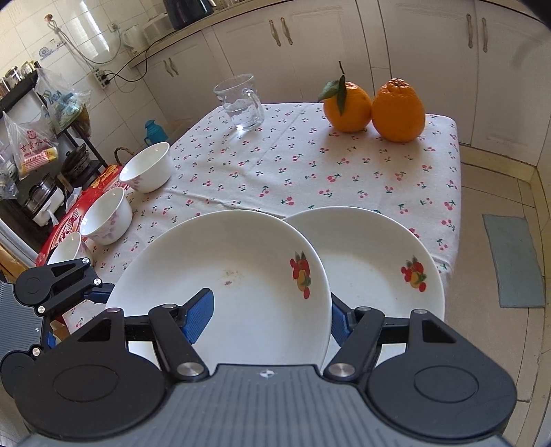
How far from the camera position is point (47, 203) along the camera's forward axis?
37.84 inches

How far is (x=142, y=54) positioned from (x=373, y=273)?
74.52 inches

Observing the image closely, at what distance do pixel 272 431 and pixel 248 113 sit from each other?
48.2 centimetres

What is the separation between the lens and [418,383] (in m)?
0.047

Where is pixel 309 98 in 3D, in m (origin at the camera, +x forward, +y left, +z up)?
(1.130, -0.213, 0.687)

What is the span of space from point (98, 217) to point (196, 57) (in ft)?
4.230

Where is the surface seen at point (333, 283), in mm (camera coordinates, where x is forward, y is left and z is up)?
(226, -60, -43)

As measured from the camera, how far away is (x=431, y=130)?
314 millimetres

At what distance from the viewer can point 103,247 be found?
394 millimetres

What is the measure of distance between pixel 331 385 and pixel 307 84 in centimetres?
128.4

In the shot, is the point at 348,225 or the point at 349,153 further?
the point at 349,153

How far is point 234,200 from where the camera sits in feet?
1.134

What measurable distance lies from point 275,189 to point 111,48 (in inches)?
74.92

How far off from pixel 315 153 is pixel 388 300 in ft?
0.790

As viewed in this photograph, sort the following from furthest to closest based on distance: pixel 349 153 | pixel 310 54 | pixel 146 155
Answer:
pixel 310 54, pixel 146 155, pixel 349 153

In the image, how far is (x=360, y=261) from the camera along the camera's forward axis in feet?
0.738

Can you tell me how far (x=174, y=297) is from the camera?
182 millimetres

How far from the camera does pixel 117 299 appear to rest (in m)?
0.157

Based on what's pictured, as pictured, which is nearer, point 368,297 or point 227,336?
point 227,336

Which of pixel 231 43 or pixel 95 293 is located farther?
pixel 231 43

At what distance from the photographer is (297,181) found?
330mm

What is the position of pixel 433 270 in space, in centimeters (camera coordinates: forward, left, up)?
(16.5, -12.6, -2.5)

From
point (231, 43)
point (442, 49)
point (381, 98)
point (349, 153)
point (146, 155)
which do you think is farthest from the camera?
point (231, 43)
